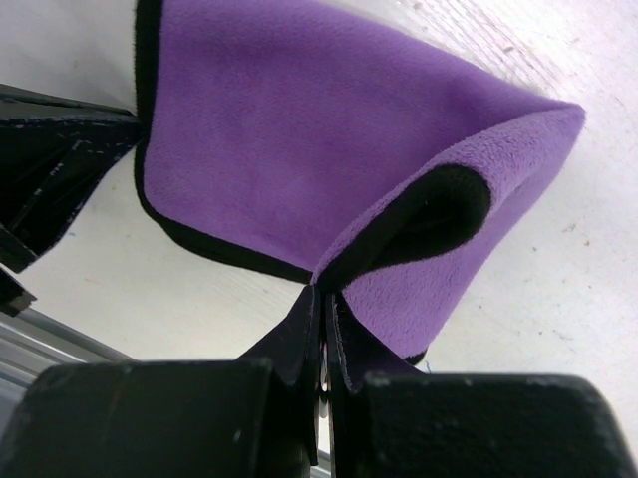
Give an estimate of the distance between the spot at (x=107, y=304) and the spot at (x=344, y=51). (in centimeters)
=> 23.0 centimeters
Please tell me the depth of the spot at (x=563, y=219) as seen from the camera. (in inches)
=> 8.3 inches
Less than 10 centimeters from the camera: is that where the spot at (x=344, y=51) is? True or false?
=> false
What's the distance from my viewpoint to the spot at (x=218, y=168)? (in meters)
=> 0.202 meters
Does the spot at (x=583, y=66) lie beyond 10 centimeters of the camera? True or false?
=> true
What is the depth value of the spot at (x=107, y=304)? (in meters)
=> 0.273 meters
